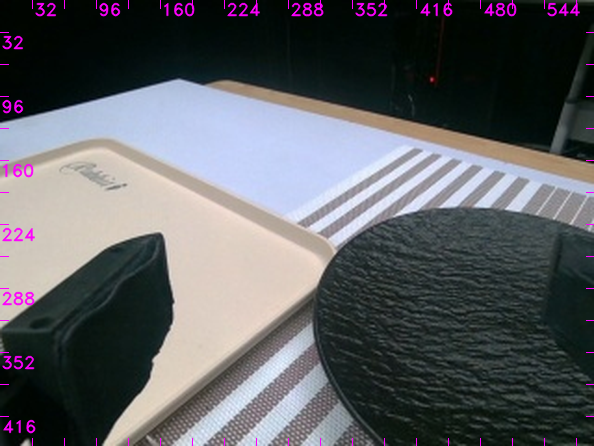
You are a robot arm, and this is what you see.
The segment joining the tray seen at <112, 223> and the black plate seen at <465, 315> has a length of 28.0 centimeters.
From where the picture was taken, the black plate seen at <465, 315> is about 22.5 centimeters away.
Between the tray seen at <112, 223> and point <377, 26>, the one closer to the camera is the tray seen at <112, 223>.
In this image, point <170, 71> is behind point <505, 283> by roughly 73.6 centimeters.
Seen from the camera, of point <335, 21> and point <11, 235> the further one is point <335, 21>.
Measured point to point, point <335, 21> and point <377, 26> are 18.9 centimeters apart.
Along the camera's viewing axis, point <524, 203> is 33.4 centimeters out.
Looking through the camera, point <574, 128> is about 144.5 centimeters away.
